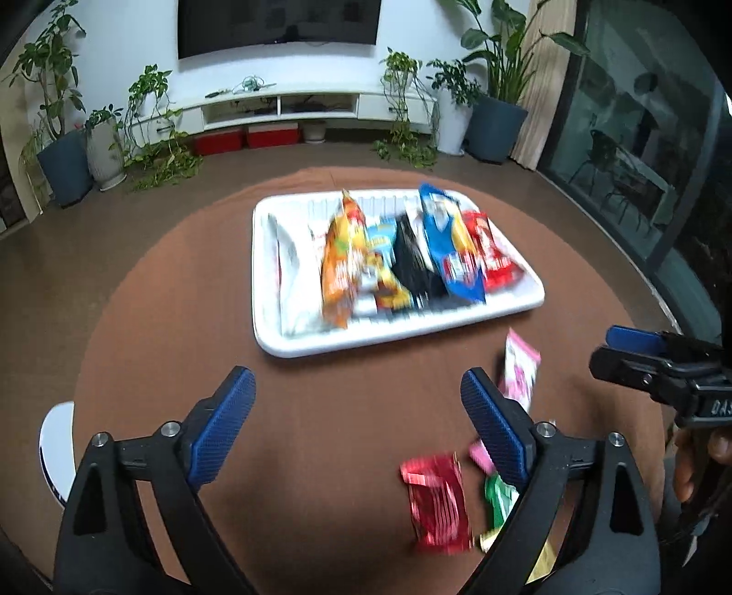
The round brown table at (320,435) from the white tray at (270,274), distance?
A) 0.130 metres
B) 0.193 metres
A

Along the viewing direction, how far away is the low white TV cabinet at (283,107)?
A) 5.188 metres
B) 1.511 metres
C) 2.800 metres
B

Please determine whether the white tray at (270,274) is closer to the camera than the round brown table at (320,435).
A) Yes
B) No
B

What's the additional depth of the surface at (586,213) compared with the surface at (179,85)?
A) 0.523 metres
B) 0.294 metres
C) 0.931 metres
A

